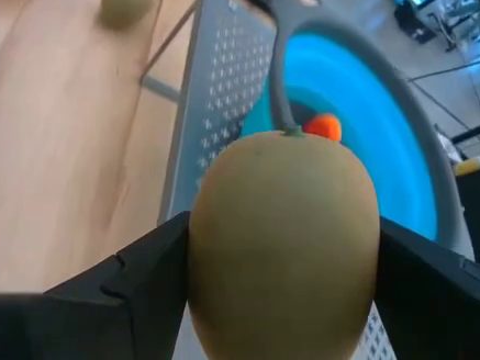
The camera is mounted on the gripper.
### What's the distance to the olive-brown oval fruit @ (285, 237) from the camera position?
0.077m

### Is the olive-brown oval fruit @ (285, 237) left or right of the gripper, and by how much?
left: 0.003m

